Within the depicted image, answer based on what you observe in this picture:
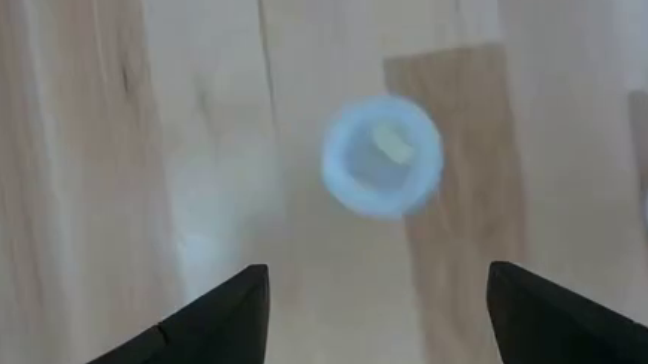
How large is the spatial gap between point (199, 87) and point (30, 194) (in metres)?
0.077

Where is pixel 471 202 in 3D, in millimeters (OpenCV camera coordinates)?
(56, 8, 183)

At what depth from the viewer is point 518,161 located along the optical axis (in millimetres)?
183

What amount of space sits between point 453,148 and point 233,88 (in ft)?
0.284

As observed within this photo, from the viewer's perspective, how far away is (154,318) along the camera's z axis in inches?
7.30

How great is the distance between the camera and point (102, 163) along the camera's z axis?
0.613ft

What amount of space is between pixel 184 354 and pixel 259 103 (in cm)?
13.2

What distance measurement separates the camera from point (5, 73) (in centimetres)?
18.8

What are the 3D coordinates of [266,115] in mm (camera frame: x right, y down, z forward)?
(-22, -25, 186)

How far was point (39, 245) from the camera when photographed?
0.187 metres

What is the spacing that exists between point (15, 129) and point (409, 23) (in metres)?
0.156

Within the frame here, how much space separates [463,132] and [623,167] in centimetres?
6.3

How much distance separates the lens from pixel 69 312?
186mm

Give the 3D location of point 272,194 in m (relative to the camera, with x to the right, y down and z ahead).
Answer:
(-0.020, 0.005, 0.185)

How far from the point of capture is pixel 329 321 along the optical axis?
0.184 meters

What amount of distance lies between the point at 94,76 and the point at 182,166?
0.048 m

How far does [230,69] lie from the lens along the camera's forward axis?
18.7 cm

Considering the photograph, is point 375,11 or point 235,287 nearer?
point 235,287

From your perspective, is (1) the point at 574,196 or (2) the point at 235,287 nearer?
(2) the point at 235,287

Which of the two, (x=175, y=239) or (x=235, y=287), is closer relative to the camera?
(x=235, y=287)

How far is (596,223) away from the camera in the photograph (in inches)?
7.17
